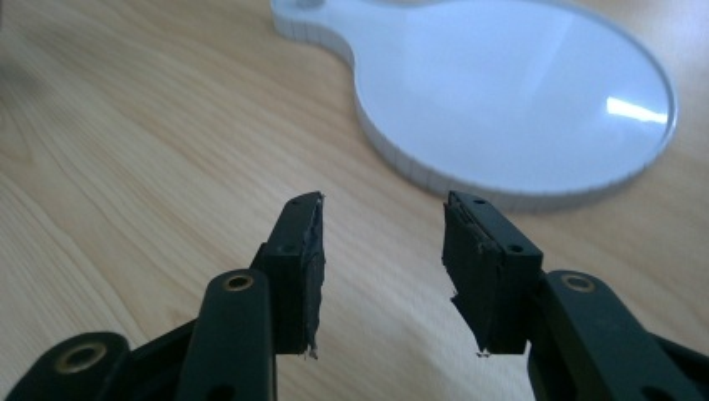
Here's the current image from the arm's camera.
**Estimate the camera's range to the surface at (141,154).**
about 20.3 cm

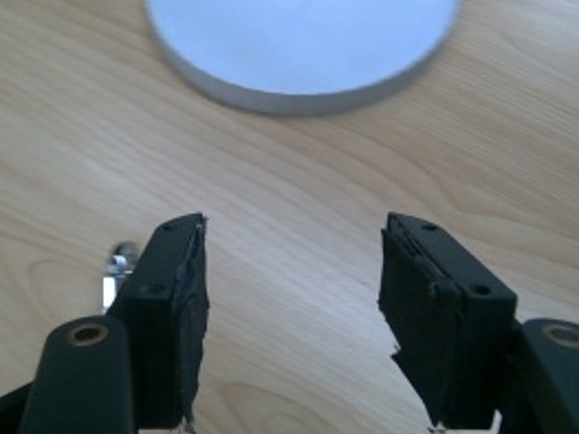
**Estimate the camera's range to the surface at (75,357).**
about 6.1 cm

